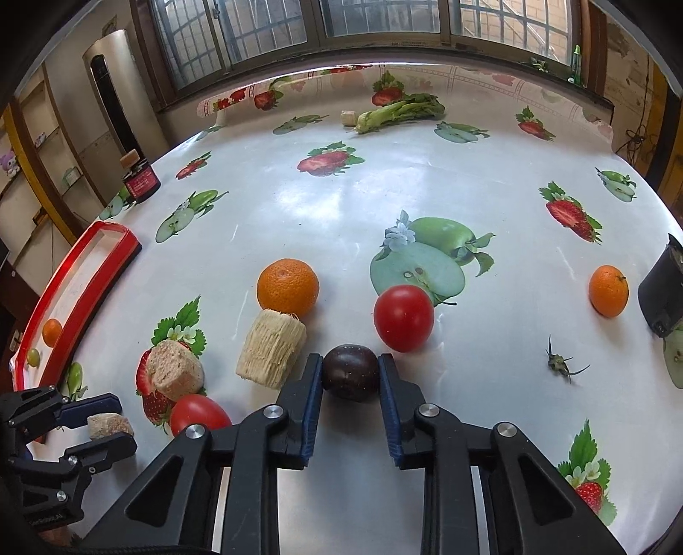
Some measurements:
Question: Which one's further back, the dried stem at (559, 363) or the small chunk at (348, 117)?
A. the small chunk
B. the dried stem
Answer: A

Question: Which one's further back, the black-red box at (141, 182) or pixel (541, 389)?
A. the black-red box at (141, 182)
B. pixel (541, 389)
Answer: A

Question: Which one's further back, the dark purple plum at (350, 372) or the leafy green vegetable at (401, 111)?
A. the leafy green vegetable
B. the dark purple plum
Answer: A

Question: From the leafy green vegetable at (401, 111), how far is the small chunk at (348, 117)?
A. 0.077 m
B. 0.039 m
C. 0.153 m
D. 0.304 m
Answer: A

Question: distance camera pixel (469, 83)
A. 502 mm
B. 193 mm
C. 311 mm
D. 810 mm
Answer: C

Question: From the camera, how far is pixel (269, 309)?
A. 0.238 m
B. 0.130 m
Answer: B

